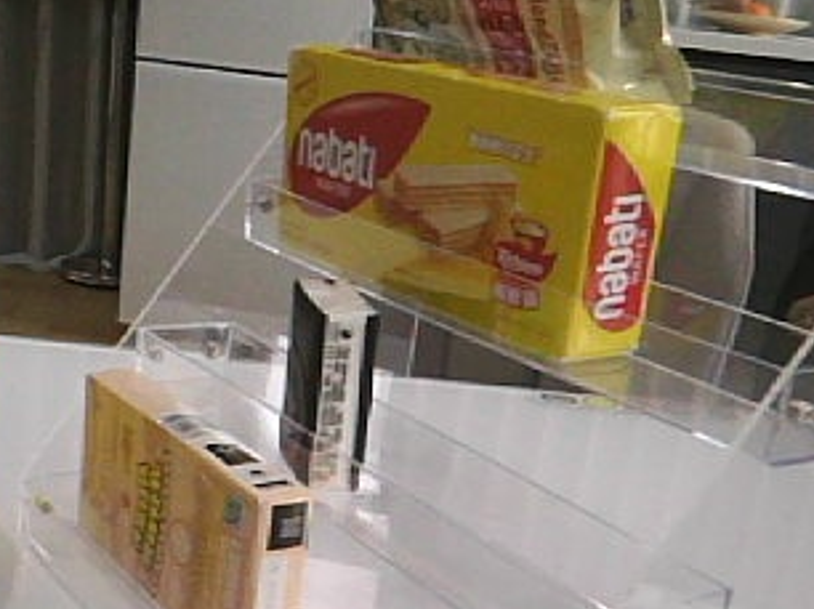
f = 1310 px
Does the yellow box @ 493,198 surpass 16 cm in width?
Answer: nope
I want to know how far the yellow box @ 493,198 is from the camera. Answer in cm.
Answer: The depth is 48.3 cm.
